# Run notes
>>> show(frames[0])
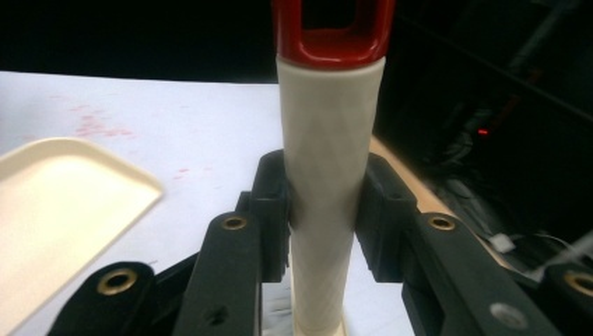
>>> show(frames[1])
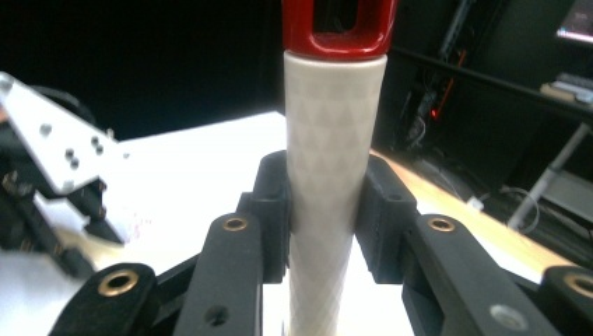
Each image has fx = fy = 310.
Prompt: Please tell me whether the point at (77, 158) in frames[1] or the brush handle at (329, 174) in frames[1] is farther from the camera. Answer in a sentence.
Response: That's the point at (77, 158) in frames[1].

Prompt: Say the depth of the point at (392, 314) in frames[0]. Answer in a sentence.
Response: It's 0.248 m away.

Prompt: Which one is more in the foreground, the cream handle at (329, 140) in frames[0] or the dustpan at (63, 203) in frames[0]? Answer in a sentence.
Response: The cream handle is nearer.

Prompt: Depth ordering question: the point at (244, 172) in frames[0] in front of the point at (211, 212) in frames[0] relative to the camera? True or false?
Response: false

